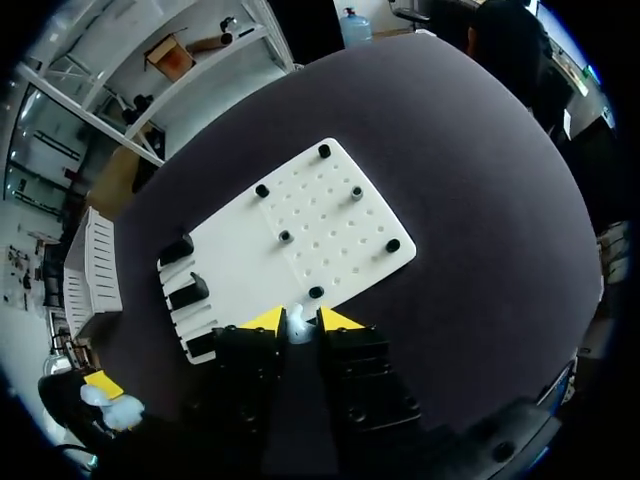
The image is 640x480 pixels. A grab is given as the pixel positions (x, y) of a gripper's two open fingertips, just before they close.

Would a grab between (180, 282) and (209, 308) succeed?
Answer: Yes

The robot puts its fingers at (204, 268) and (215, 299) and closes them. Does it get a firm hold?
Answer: Yes

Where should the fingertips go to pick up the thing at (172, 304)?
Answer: [[190, 279], [201, 307]]

